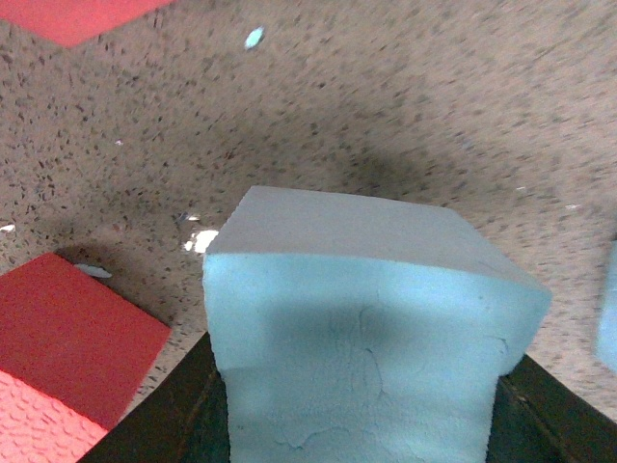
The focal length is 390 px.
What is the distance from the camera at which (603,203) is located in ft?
0.550

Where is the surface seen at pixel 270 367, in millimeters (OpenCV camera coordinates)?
(-7, 23, 69)

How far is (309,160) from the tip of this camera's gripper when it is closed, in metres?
0.071

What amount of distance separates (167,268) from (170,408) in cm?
10.2

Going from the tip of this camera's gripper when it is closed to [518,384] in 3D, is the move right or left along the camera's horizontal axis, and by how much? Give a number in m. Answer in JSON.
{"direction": "right", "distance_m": 0.028}

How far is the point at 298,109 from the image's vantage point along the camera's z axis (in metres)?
0.147

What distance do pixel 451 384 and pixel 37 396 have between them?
10.7 cm

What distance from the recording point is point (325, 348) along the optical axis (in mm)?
69

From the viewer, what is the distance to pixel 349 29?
0.142 m

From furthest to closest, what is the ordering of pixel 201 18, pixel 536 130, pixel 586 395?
1. pixel 586 395
2. pixel 536 130
3. pixel 201 18

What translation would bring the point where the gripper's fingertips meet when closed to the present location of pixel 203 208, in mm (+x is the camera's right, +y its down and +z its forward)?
(-52, -30, 51)

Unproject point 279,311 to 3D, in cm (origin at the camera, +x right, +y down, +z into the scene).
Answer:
(-0.5, 1.3, 6.7)

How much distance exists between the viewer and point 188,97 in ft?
0.470

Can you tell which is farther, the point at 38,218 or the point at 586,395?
the point at 586,395

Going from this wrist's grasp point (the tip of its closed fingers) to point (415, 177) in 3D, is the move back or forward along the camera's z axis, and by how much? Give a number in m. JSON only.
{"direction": "forward", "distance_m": 0.056}

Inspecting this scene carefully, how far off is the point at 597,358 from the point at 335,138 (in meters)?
0.167

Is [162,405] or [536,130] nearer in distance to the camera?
[162,405]

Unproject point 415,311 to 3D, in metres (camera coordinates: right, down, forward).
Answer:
(0.019, 0.013, 0.067)

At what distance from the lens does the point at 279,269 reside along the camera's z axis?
2.56 inches

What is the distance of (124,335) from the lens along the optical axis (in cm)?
14.0

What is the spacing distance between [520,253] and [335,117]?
10.1cm

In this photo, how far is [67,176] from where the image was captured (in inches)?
5.75

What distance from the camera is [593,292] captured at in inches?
7.00

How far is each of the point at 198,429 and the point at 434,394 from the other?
0.138ft

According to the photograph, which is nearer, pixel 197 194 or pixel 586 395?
pixel 197 194

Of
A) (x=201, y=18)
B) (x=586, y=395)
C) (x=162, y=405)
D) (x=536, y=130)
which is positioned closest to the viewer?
(x=162, y=405)
